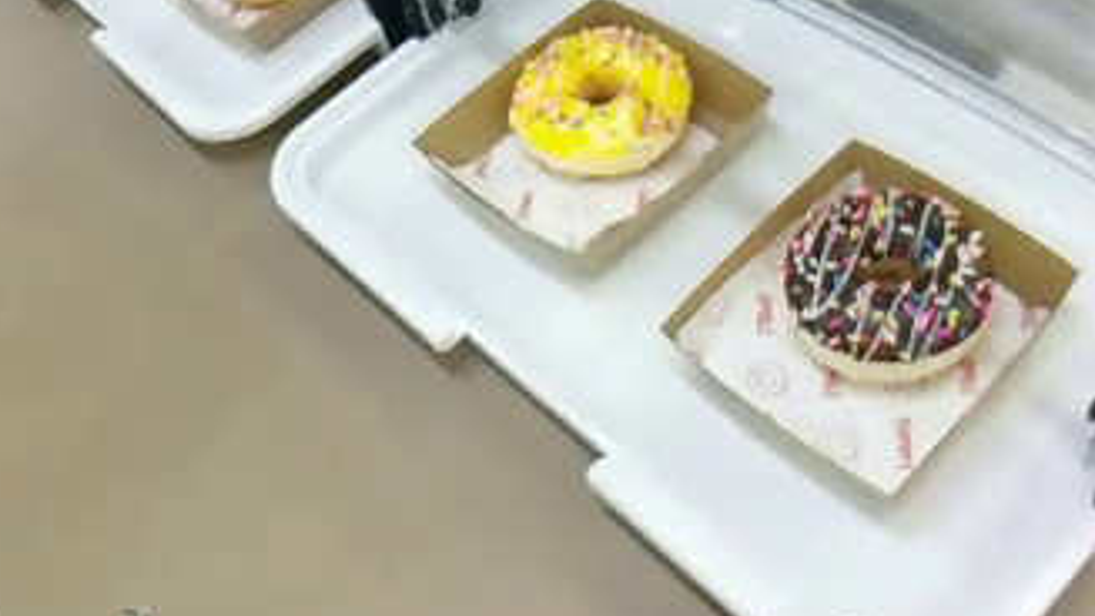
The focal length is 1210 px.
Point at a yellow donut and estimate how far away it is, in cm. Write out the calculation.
Location: (604, 98)
Opposite edges: (514, 102), (691, 102)
Size in pixels = 691 − 514 = 177 px
True size ≈ 9.2 cm
Depth = focal length × true size / size in pixels = 1210 × 9.2 / 177 = 62.9 cm
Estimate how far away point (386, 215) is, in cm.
63.7
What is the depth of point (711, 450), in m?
0.51
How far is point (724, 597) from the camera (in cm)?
45.4
